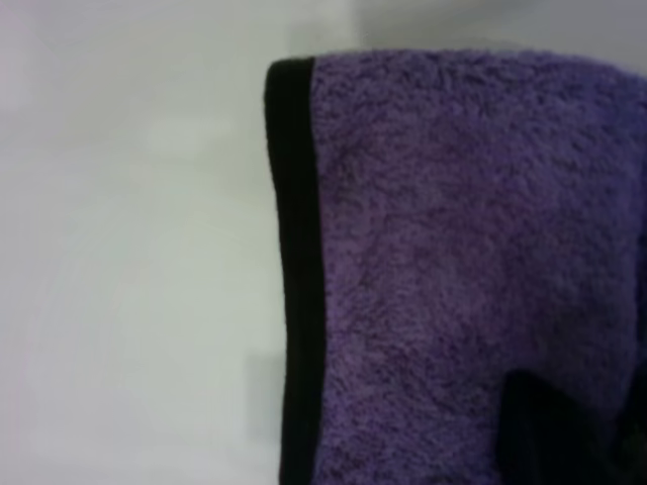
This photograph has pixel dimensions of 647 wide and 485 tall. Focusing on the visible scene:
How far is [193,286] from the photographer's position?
12.7 cm

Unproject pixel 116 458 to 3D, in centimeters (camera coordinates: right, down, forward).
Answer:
(-4.6, 4.8, 14.1)

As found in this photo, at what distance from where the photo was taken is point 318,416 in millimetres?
120

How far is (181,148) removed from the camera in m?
0.119

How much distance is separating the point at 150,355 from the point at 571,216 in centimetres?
8.9

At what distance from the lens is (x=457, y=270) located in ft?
0.369

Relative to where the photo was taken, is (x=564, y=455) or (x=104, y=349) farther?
(x=104, y=349)

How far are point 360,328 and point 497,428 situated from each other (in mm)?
33

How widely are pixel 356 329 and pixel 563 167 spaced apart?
4.7 centimetres

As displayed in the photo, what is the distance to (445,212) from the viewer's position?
4.34 inches

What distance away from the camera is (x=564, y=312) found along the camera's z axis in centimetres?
11.1

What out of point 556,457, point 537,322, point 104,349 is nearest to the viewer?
point 556,457

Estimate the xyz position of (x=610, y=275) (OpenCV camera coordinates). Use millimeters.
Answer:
(51, 5, 109)

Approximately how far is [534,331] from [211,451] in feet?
0.244

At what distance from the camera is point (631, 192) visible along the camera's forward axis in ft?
0.349

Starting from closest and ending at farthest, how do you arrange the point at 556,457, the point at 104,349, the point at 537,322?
the point at 556,457 < the point at 537,322 < the point at 104,349

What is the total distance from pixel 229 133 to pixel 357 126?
0.026 metres

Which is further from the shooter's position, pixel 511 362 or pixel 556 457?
pixel 511 362

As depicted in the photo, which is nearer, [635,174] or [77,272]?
[635,174]

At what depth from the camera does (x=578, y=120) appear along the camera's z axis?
0.105 m

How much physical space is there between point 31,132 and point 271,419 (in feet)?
0.251

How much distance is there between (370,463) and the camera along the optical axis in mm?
121

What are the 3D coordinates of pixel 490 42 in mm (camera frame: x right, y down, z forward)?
(30, -36, 109)
